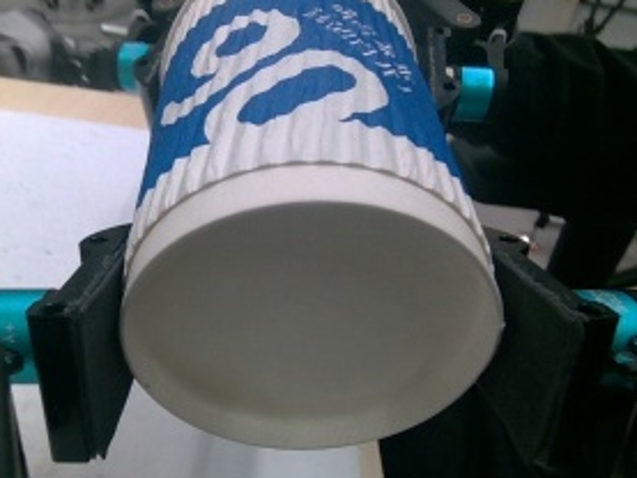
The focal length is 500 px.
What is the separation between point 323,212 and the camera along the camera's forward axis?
6.9 cm

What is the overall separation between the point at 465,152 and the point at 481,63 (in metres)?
0.197

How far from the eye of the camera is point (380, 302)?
7.7 centimetres

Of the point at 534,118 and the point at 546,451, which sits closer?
the point at 546,451

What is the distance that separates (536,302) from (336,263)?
33 mm

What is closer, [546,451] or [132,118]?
[546,451]

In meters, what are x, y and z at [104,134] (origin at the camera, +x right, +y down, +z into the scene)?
(-0.199, -0.098, 0.446)

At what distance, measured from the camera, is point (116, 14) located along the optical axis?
2849mm

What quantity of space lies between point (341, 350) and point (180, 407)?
2.9cm

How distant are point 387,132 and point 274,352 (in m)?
0.039

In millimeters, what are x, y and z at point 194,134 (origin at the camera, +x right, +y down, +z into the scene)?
(-21, -17, 81)

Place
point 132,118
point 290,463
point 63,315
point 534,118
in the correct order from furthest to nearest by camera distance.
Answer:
1. point 132,118
2. point 534,118
3. point 290,463
4. point 63,315

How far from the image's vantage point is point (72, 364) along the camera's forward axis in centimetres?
6.7

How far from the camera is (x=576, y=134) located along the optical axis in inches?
13.08

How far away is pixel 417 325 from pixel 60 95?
54.8 cm

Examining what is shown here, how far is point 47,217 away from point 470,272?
0.341 m

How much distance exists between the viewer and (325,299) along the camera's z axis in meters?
0.075

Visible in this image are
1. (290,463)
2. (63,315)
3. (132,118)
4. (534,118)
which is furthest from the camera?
(132,118)

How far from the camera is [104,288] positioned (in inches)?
2.98

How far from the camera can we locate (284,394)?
82 millimetres

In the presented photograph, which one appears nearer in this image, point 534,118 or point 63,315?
point 63,315

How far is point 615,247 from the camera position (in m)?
0.455

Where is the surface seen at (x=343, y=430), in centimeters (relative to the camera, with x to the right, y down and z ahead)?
(0.4, 3.3, 8.6)
